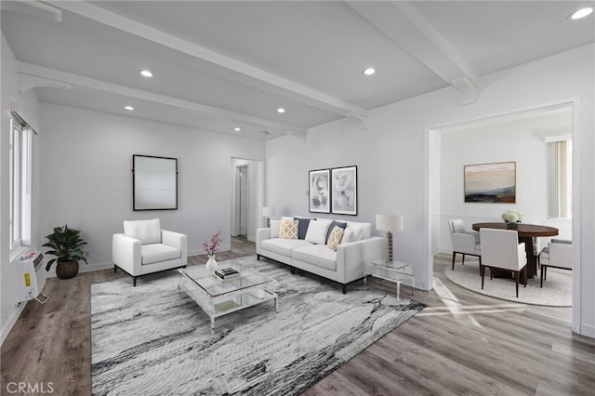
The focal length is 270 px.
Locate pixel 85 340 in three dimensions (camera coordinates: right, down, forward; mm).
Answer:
(-1945, 1307, 2463)

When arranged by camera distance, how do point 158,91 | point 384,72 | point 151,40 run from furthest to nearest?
point 158,91, point 384,72, point 151,40

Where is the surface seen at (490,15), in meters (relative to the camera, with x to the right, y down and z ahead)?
(1.59, -1.50, 2.21)

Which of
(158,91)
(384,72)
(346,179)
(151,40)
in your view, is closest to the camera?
(151,40)

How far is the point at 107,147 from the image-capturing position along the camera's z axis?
4.87m

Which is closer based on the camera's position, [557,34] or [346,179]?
[557,34]

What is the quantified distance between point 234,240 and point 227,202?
1910 millimetres

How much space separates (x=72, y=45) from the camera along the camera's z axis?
8.80 ft

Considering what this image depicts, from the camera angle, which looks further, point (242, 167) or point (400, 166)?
point (242, 167)

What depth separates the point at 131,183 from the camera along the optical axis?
5.13m

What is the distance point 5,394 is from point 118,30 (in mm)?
2775

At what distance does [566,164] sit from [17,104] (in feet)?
26.4

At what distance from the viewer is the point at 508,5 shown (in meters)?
2.09

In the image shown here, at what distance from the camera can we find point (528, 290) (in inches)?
147

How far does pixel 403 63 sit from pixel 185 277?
366 centimetres

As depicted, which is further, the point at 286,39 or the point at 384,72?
the point at 384,72

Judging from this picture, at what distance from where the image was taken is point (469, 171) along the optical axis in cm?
585

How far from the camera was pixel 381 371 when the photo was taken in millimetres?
2074

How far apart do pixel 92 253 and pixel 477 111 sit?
20.7 ft

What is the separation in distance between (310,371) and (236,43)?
2.97m

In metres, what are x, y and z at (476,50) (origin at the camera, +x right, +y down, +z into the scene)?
(1.84, -1.51, 2.76)

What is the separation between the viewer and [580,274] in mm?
2660

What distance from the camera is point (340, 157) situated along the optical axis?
5.19 m
